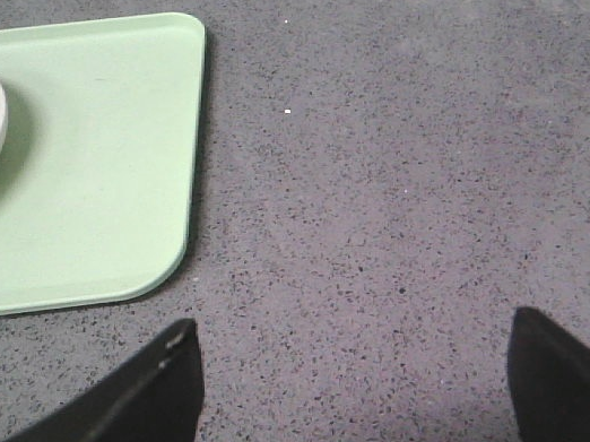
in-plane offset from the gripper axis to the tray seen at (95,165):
0.178 metres left, then 0.039 metres down
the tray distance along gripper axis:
0.264 metres
